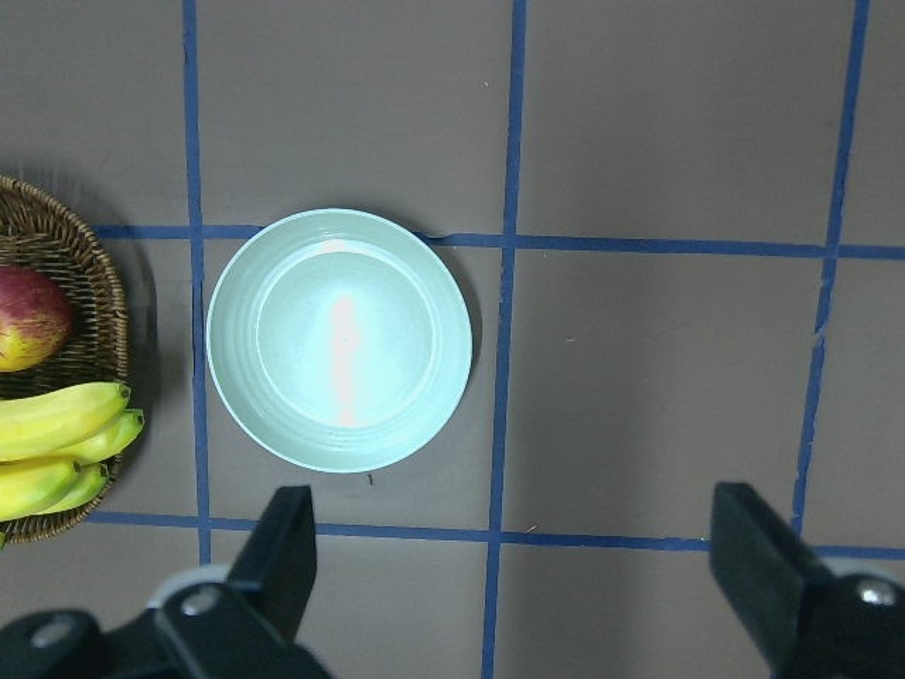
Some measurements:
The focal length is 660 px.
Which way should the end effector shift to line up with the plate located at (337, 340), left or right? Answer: left
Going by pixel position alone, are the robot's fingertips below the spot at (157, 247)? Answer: yes
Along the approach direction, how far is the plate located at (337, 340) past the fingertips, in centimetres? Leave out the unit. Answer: 34.8
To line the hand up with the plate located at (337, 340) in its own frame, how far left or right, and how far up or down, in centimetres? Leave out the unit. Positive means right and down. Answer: [-11.7, 3.6]
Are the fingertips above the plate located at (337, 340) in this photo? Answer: no
